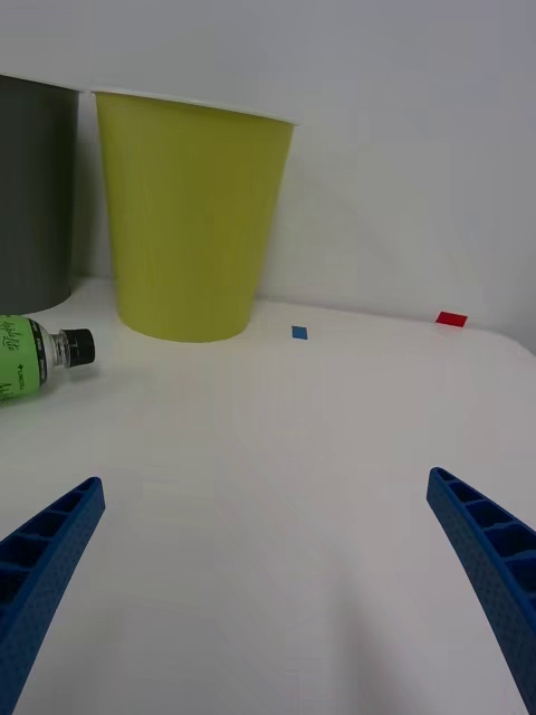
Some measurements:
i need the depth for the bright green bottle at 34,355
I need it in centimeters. 32.5 centimeters.
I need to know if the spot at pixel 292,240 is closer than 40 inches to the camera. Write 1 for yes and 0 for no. 1
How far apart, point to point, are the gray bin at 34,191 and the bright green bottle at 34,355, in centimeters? 19.9 centimeters.
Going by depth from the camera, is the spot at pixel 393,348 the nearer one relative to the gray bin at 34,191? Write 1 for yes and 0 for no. 0
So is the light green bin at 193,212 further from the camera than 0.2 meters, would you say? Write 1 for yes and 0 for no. 1
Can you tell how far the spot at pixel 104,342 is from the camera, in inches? 17.8 inches.
